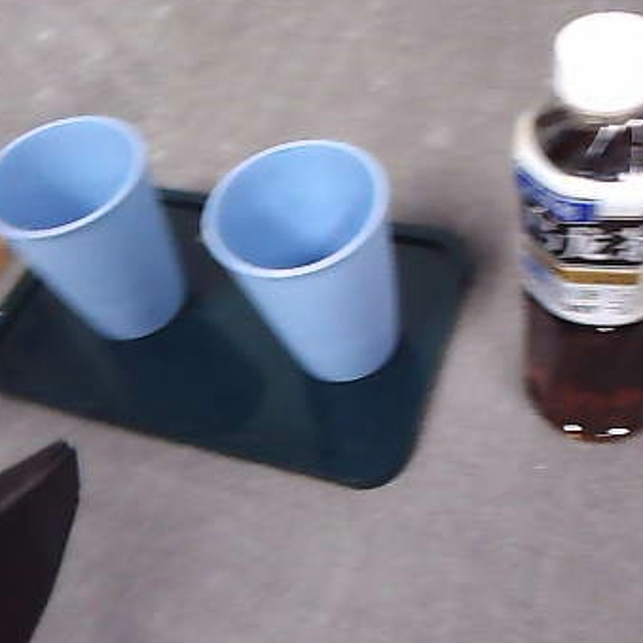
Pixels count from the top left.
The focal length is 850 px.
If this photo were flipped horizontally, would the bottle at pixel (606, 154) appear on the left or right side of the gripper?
Left.

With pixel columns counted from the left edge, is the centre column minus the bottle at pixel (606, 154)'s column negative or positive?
Negative.

